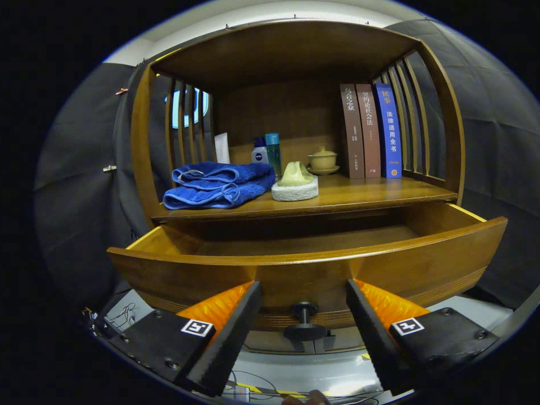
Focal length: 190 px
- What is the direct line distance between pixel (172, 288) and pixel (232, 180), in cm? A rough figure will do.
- 21 cm
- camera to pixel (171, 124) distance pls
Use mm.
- 339 mm
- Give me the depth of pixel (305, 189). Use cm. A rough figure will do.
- 26 cm
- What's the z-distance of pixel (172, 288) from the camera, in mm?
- 156 mm
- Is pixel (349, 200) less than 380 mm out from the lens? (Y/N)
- Y
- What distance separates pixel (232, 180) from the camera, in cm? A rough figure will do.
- 30 cm
